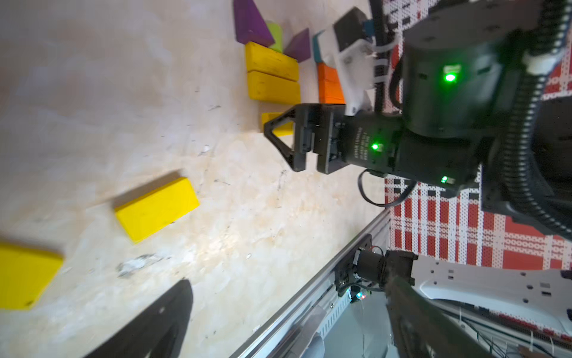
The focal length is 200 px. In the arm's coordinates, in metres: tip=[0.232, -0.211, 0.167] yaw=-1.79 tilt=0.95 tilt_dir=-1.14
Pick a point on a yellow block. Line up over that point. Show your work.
Yellow block: at (153, 210)
Spot straight below the gripper: (172, 237)
Offset right in the image ~ -0.020 m
Offset up in the image ~ 0.027 m
Image right, in the arm's axes = (cos(yaw), sin(yaw)) = (cos(-1.79), sin(-1.79)) = (-0.217, -0.976)
Image up, in the arm's axes = (-sin(yaw), cos(yaw)) = (0.976, -0.217)
Move = offset right * image right + offset up * image up = -0.020 * (-0.217, -0.976) + 0.027 * (0.976, -0.217) = (0.031, 0.014) m
Goal = tip + move = (0.232, -0.211) + (0.031, 0.014) = (0.263, -0.197) m
Length of the move = sqrt(0.031**2 + 0.014**2) = 0.034 m
Lined up before moving (within 0.02 m)? 0.034 >= 0.02, so no
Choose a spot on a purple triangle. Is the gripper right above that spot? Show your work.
Purple triangle: at (251, 29)
Spot straight below the gripper: (172, 237)
Offset right in the image ~ 0.063 m
Offset up in the image ~ 0.215 m
Image right, in the arm's axes = (cos(yaw), sin(yaw)) = (cos(-1.79), sin(-1.79)) = (-0.217, -0.976)
Image up, in the arm's axes = (-sin(yaw), cos(yaw)) = (0.976, -0.217)
Move = offset right * image right + offset up * image up = 0.063 * (-0.217, -0.976) + 0.215 * (0.976, -0.217) = (0.196, -0.108) m
Goal = tip + move = (0.232, -0.211) + (0.196, -0.108) = (0.428, -0.319) m
Length of the move = sqrt(0.196**2 + (-0.108)**2) = 0.224 m
Lined up (within 0.02 m)? 0.224 >= 0.02, so no
